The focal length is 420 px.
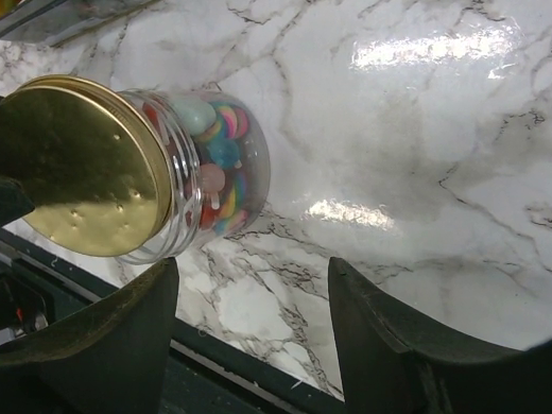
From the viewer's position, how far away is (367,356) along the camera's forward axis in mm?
90

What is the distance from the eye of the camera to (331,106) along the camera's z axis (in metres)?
0.188

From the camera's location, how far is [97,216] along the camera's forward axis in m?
0.179

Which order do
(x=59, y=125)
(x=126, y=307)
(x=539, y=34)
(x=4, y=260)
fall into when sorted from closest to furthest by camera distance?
(x=126, y=307) < (x=539, y=34) < (x=59, y=125) < (x=4, y=260)

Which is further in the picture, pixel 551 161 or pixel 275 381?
pixel 275 381

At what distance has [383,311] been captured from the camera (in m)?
0.095

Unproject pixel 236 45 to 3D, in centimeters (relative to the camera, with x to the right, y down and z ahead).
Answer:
(-2.1, -8.3, 21.6)

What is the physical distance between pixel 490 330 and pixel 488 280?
2.1cm

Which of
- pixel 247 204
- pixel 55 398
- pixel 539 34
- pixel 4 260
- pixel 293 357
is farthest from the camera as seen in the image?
pixel 4 260

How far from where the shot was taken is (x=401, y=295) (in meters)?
0.184

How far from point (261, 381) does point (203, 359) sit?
56 millimetres

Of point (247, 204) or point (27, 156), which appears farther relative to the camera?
point (247, 204)

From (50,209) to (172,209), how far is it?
63 mm

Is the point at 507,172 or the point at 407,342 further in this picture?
the point at 507,172

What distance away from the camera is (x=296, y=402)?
240 millimetres

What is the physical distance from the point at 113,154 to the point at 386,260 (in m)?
0.123

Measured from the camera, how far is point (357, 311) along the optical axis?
0.323 feet

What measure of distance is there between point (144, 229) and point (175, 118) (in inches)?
1.90

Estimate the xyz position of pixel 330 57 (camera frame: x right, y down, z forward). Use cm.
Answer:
(2.4, -6.5, 18.4)

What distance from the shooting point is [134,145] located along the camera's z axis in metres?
0.157

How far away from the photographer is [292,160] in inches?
8.16

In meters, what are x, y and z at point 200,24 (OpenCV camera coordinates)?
(-0.042, -0.100, 0.229)

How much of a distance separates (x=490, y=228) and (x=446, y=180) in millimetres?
24
